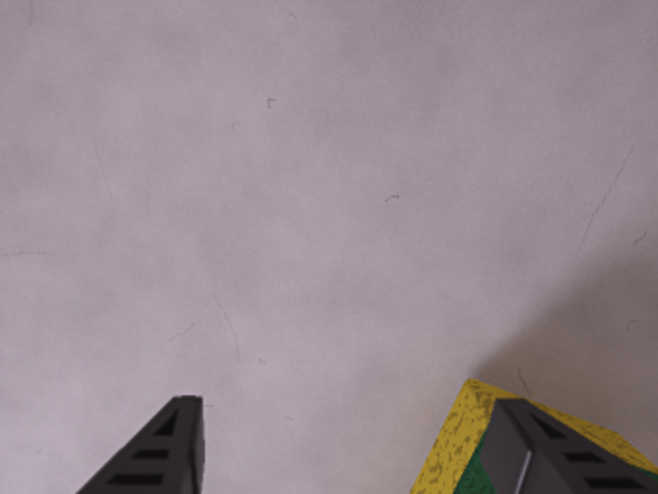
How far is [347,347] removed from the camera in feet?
0.686

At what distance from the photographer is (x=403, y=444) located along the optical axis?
8.50 inches

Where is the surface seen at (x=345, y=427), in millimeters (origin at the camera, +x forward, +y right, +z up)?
(214, 6, -75)

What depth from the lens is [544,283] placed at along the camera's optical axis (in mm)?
208

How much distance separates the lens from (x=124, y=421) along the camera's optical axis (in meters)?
0.211

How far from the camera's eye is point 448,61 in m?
0.195

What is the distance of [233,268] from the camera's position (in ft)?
0.665

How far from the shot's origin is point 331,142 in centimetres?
19.7

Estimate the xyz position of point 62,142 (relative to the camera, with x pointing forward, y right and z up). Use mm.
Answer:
(193, -105, 42)

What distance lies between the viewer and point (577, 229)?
0.205 m

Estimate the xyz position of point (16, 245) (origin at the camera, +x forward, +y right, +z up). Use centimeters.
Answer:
(19.8, -13.0, 0.1)

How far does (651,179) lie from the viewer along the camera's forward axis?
20.3 cm
